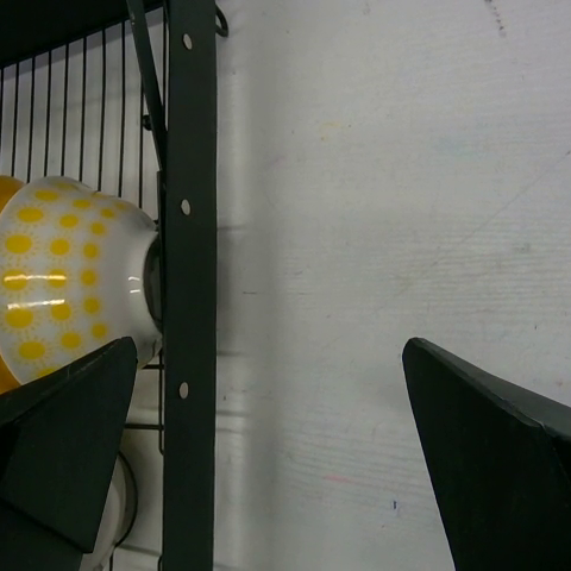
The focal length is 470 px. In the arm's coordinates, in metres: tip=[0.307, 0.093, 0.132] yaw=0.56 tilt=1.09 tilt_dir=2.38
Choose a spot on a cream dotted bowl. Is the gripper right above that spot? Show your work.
Cream dotted bowl: pixel (61, 267)
Going straight down, the gripper lands at: (363, 356)
Gap right in the picture ≈ -0.103 m
Gap up in the picture ≈ 0.037 m
Picture right, in the arm's axes = (cos(yaw), sin(yaw)) = (cos(0.56), sin(0.56)) = (0.847, 0.531)
Picture up, in the arm's axes = (-sin(yaw), cos(yaw)) = (-0.531, 0.847)
Move = gap right · picture right + gap up · picture up = -0.103 · (0.847, 0.531) + 0.037 · (-0.531, 0.847) = (-0.107, -0.023) m
Goal = tip + move = (0.307, 0.093) + (-0.107, -0.023) = (0.200, 0.070) m
Distance to move = √((-0.107)² + (-0.023)²) = 0.109 m
Lined up (within 0.02 m)? 0.109 ≥ 0.02, so no
